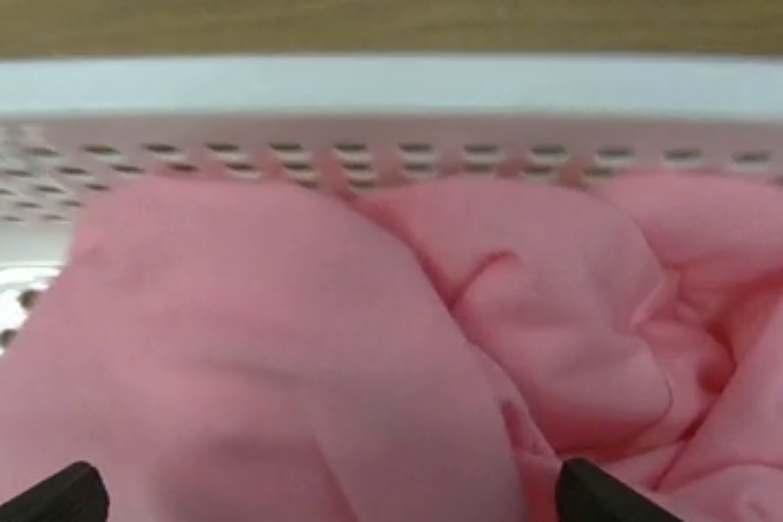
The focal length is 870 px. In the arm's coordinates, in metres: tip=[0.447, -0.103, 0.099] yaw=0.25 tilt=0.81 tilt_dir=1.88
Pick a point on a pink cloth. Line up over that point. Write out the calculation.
Pink cloth: pixel (325, 395)
Spot straight below the gripper: (333, 469)
Error right in the picture ≈ -0.002 m
Error up in the picture ≈ 0.014 m
Picture right, in the arm's axes = (cos(yaw), sin(yaw)) = (cos(0.25), sin(0.25)) = (0.969, 0.247)
Picture up, in the arm's axes = (-sin(yaw), cos(yaw)) = (-0.247, 0.969)
Move = error right × picture right + error up × picture up = -0.002 × (0.969, 0.247) + 0.014 × (-0.247, 0.969) = (-0.005, 0.013) m
Goal = tip + move = (0.447, -0.103) + (-0.005, 0.013) = (0.442, -0.090) m
Distance to move = √((-0.005)² + 0.013²) = 0.014 m
Lined up already (within 0.02 m)? 0.014 < 0.02, so yes
